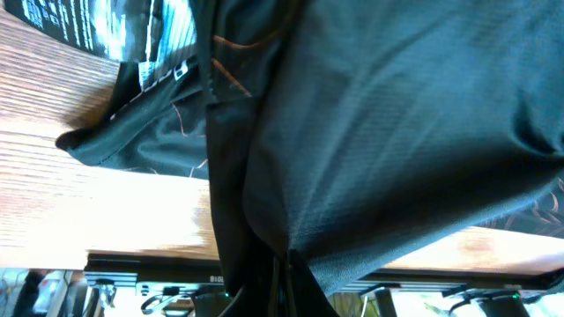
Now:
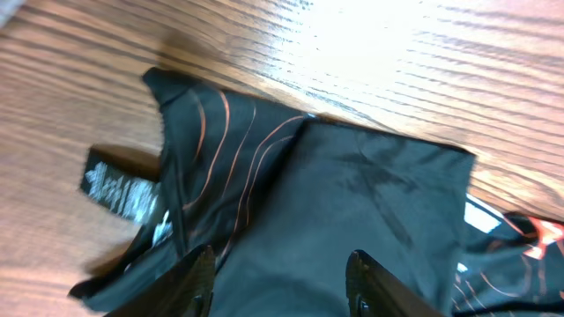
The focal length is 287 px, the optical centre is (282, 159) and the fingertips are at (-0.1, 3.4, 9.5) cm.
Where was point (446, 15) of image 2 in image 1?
out of view
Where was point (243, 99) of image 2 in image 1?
out of view
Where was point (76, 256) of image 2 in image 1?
[52, 106]
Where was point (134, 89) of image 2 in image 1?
out of view
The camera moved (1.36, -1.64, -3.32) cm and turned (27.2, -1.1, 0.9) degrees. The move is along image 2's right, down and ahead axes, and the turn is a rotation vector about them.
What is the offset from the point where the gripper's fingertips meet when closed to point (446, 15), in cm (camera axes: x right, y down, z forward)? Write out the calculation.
In image 1: out of view, so can't triangulate
Depth by eye ≈ 14.2 cm
Right of the camera = (x - centre x) × depth / focal length = (446 - 282) × 14.2 / 287 = 8.1 cm
Down from the camera = (y - centre y) × depth / focal length = (15 - 159) × 14.2 / 287 = -7.1 cm
From the fingertips = (right, down, depth) - fingertips = (8.1, -7.1, 14.2) - (-0.1, 3.4, 9.5) = (8.2, -10.5, 4.7) cm
Between the fingers? no
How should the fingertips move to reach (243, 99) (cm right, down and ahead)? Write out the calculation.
In image 1: out of view, so can't triangulate
Depth by eye ≈ 14.9 cm
Right of the camera = (x - centre x) × depth / focal length = (243 - 282) × 14.9 / 287 = -2.0 cm
Down from the camera = (y - centre y) × depth / focal length = (99 - 159) × 14.9 / 287 = -3.1 cm
From the fingertips = (right, down, depth) - fingertips = (-2.0, -3.1, 14.9) - (-0.1, 3.4, 9.5) = (-1.9, -6.5, 5.4) cm
Between the fingers? no
